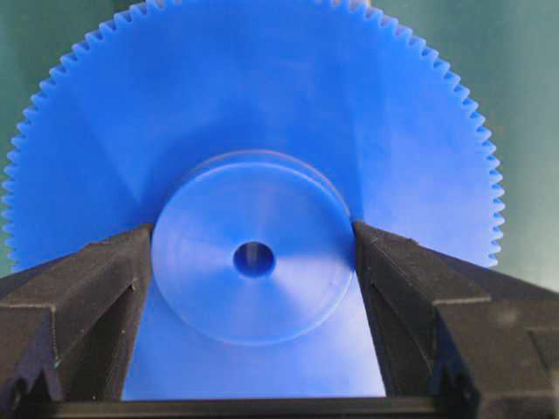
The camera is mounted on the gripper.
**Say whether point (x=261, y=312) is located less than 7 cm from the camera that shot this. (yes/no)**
No

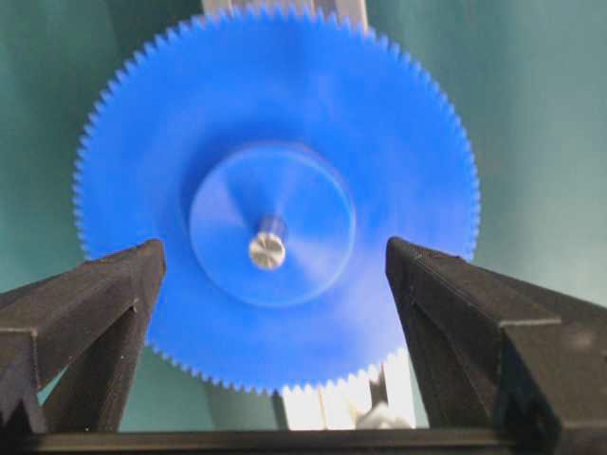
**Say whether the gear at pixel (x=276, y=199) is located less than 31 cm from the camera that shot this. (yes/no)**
Yes

